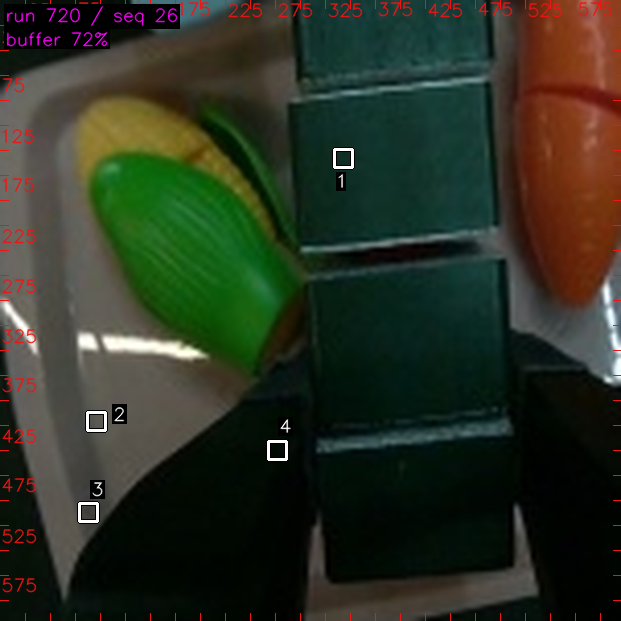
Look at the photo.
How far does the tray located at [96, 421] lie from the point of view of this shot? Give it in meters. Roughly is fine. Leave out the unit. 0.22
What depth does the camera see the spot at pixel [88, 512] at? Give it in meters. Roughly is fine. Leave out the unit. 0.22
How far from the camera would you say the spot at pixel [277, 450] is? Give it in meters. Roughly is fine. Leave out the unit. 0.10
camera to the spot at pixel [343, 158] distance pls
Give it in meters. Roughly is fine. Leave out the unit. 0.11
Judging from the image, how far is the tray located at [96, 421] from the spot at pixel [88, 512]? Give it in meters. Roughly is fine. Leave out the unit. 0.02
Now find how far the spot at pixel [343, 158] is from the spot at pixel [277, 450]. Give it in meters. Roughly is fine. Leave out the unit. 0.04
